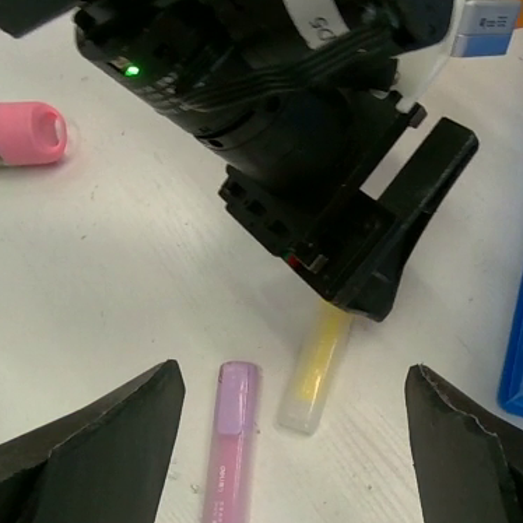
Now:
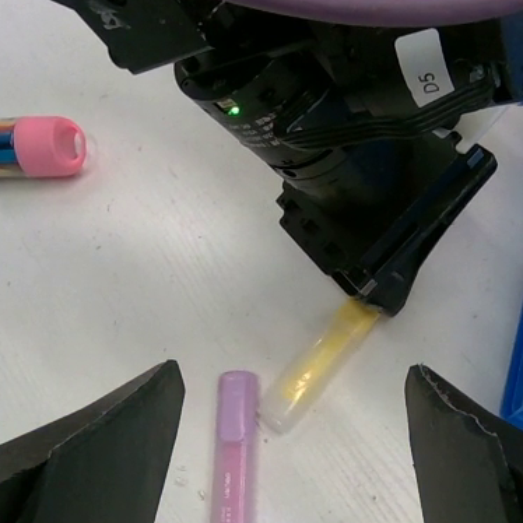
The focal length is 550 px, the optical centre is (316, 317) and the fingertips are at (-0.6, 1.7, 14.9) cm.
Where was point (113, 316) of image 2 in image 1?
[100, 309]
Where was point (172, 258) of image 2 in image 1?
[159, 246]
